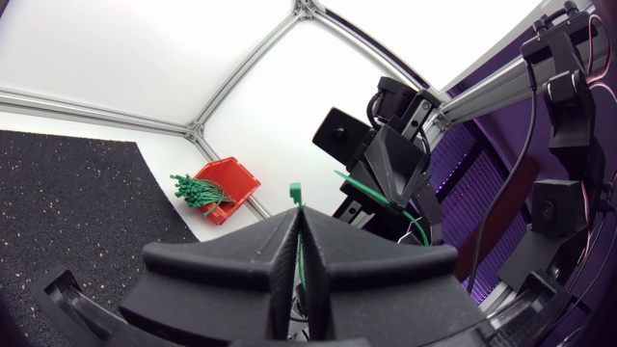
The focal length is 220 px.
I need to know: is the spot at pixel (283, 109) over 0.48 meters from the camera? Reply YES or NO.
YES.
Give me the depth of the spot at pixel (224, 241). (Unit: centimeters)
Roughly 5.3 centimeters.
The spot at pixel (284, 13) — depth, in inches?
Roughly 31.3 inches.
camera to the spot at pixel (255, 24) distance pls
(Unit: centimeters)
Roughly 73.2 centimeters.
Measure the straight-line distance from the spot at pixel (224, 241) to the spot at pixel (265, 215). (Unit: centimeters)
Roughly 78.1 centimeters.
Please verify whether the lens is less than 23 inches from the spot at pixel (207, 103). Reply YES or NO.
NO.
